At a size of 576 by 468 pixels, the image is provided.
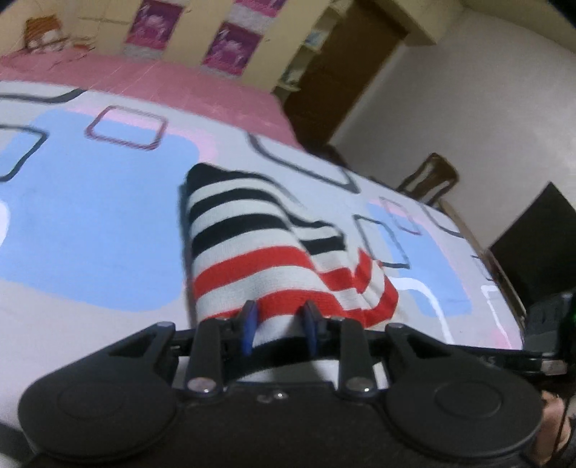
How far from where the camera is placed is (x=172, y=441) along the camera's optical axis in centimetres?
3.9

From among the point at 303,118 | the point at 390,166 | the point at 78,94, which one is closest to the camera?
the point at 78,94

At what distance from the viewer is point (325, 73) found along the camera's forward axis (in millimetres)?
2716

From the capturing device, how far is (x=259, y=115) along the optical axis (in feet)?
4.529

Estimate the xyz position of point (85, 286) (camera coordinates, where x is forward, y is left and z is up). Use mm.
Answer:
(153, 144, -30)

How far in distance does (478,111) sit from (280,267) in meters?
2.730

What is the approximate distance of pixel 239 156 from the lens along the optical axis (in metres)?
0.397

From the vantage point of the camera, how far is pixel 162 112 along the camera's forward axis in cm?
38.3

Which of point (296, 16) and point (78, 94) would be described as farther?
point (296, 16)

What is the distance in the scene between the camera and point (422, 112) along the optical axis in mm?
2351

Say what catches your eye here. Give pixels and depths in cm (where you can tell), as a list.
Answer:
- pink sheet [162,79]: 114.4 cm
- cream wardrobe [187,32]: 167.0 cm
- wooden chair [432,176]: 218.6 cm
- bed cover [90,234]: 18.2 cm
- knit sweater [251,252]: 18.5 cm
- dark screen [540,245]

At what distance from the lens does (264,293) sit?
16.3 cm

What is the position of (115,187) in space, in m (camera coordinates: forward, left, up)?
(0.229, 0.173, 0.059)

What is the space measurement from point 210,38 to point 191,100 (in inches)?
52.94

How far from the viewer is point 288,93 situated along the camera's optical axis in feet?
9.048

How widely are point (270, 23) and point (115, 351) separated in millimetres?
2674

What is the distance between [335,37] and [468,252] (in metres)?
2.896

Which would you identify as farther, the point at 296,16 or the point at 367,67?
the point at 367,67
